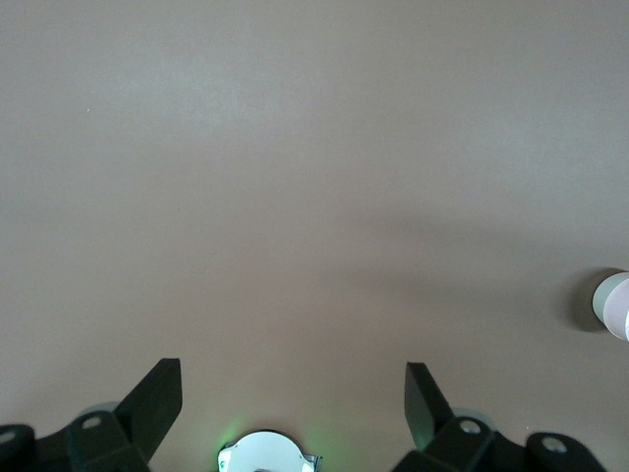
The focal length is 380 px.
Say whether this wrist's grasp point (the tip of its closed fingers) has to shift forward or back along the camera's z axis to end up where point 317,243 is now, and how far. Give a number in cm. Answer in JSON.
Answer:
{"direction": "forward", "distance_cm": 48.3}

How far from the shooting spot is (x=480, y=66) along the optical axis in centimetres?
58.1

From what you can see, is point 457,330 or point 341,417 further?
point 341,417

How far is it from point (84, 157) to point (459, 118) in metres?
0.611

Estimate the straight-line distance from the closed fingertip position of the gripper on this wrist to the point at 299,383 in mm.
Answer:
581

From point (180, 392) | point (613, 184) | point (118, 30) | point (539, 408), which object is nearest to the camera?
point (180, 392)

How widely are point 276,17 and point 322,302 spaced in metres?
0.462

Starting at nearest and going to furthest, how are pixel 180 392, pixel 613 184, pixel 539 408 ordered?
pixel 180 392 < pixel 613 184 < pixel 539 408

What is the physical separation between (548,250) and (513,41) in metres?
0.340

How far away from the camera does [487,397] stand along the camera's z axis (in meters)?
0.708

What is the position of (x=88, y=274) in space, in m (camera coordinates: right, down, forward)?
(-0.403, 0.061, 0.666)

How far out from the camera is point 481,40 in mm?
573

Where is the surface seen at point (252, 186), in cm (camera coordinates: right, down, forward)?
(-10.8, -8.9, 62.8)

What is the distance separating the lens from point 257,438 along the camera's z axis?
0.721 meters

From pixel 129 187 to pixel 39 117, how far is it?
0.174m

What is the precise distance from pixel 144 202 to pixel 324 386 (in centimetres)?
45.9

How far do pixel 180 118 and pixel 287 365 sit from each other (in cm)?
46.4

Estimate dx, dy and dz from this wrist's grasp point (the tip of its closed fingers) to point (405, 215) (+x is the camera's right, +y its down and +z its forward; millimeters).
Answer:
(157, -103, 471)

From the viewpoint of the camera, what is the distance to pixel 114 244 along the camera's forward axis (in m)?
0.653

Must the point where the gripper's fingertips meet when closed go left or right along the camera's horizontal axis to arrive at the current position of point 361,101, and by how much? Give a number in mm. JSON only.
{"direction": "right", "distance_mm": 79}

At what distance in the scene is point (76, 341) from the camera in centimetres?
69.6

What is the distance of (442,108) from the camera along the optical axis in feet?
1.956

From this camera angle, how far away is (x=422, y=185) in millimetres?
623

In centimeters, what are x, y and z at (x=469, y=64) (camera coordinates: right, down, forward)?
(23.3, -27.0, 58.1)

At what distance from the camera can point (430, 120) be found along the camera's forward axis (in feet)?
1.969

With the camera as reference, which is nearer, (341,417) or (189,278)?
(189,278)

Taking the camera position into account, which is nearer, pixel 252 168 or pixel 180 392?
pixel 180 392
